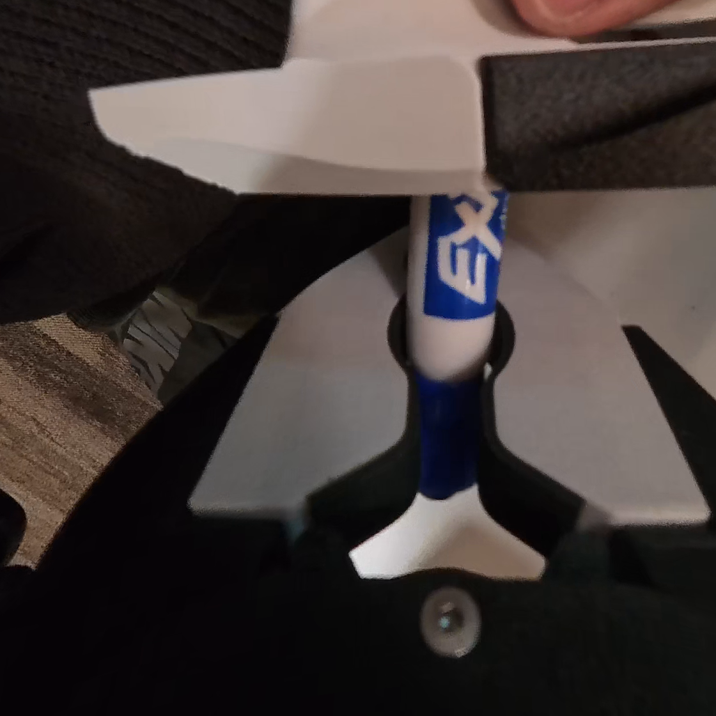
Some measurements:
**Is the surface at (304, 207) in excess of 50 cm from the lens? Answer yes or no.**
no

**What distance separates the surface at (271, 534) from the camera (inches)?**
2.8 in

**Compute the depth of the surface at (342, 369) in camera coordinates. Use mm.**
89 mm

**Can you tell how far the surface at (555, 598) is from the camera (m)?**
0.055 m

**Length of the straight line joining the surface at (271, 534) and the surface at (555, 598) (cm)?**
3.4 cm

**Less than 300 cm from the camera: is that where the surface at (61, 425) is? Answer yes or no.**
yes

